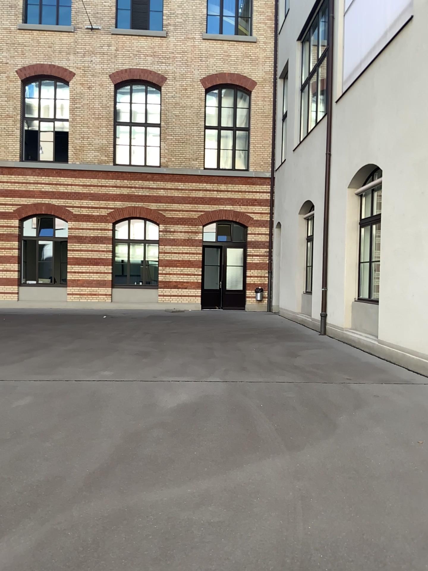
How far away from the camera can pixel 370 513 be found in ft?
8.85

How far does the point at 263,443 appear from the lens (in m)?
3.76

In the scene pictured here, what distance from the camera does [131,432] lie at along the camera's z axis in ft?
13.0

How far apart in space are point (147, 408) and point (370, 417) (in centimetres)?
212

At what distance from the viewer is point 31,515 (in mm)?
2643

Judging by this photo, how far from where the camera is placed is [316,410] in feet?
15.2

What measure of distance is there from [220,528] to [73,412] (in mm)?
2319

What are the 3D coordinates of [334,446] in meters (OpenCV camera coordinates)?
(0.93, 1.27, 3.72)

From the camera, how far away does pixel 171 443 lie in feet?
12.2

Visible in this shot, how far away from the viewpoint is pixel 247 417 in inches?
173

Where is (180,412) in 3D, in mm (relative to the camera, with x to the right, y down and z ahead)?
(-324, 1215, 4492)

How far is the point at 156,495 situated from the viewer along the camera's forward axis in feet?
9.47

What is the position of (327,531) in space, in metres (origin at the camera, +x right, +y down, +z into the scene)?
(0.60, 1.31, 2.52)

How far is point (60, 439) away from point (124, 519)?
4.56ft

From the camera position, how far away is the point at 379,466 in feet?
11.0
